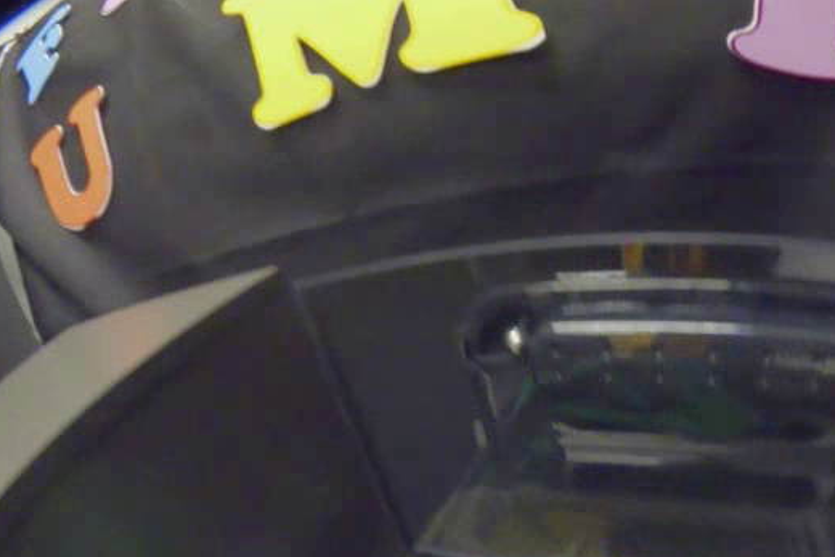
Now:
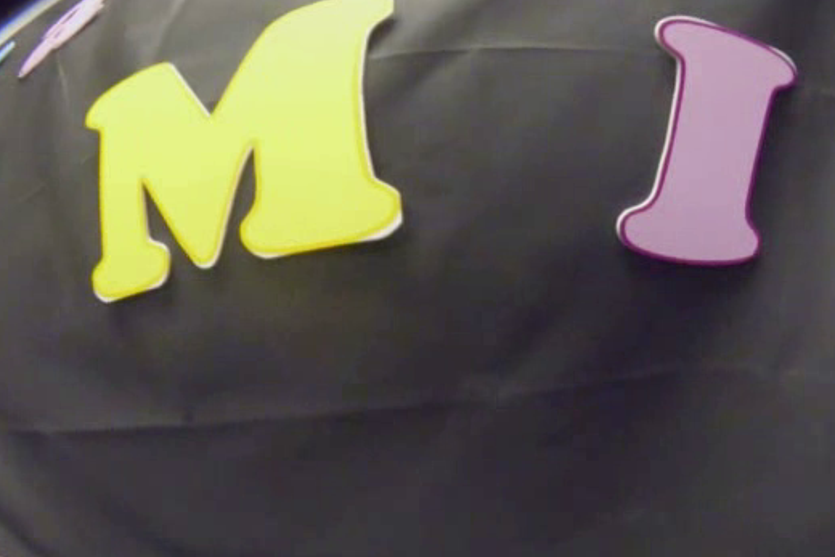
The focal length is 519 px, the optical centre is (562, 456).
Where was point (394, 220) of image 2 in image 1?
[538, 35]
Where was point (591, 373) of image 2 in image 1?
[721, 156]
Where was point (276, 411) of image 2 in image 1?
[437, 196]
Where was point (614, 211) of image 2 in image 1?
[723, 32]
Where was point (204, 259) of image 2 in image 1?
[367, 79]
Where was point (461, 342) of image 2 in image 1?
[606, 129]
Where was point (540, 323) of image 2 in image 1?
[673, 114]
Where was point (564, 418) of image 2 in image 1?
[700, 194]
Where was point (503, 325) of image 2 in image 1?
[641, 115]
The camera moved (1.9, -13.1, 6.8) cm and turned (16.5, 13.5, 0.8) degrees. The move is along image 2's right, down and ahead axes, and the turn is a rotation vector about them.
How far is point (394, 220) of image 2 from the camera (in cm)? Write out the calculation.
Match in image 1: (538, 35)
Lens distortion: too large to triangulate
Depth by eye ≈ 37.7 cm
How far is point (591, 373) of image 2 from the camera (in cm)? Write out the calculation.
Match in image 1: (721, 156)
Lens distortion: too large to triangulate
Depth by eye ≈ 48.5 cm
